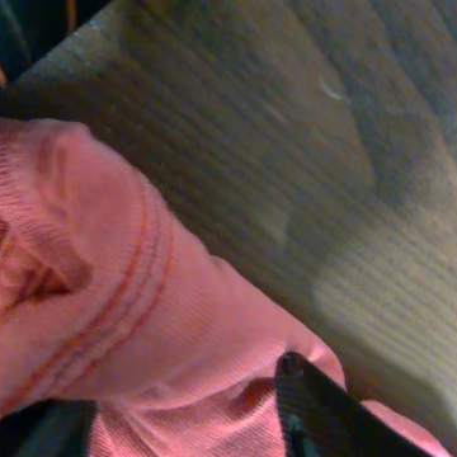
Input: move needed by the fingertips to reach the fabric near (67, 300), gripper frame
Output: 2 cm left; 3 cm up; 1 cm back.
